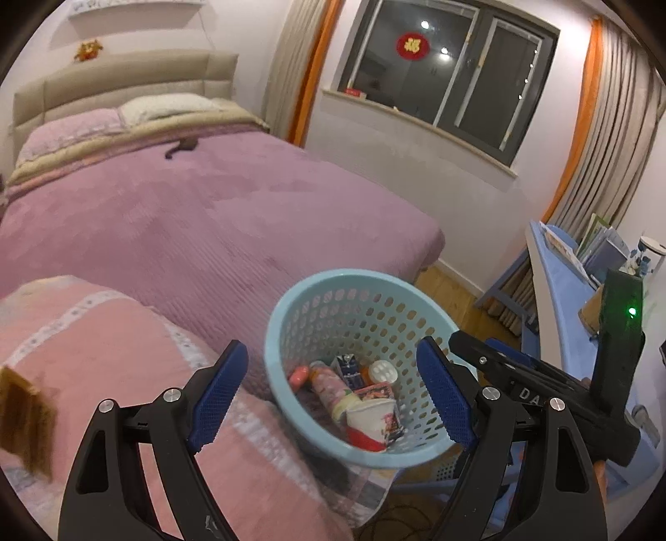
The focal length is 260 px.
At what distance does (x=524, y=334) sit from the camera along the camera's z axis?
4.137ft

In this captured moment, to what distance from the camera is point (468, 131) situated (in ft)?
4.488

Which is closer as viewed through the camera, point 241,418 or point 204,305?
point 241,418

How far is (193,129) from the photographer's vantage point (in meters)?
1.143

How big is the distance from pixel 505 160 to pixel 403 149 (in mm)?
733

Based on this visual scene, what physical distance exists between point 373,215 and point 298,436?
2.779 feet

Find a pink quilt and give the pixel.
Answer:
[104, 354]

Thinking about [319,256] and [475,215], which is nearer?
[319,256]

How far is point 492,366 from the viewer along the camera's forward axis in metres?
0.141

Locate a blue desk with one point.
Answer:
[558,283]

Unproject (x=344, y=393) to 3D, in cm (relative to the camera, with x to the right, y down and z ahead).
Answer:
(1.6, 17.4, 35.1)

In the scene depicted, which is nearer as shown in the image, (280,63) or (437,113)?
(437,113)

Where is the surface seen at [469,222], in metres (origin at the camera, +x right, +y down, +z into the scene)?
(0.935, -0.366, 1.571)

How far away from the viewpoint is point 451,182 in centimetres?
153.6

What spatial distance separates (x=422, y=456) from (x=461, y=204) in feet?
5.620

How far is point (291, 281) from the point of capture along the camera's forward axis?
554mm

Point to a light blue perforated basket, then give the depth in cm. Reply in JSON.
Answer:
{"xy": [291, 308], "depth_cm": 28.9}

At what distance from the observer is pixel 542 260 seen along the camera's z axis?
2.418 feet

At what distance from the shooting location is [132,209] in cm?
57.4

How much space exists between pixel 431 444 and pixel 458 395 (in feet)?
0.610
